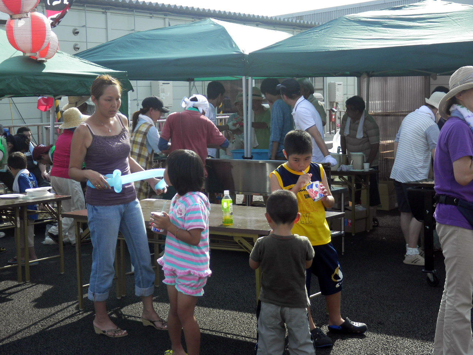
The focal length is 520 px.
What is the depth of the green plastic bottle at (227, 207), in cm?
368.0
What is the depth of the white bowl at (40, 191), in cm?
532.0
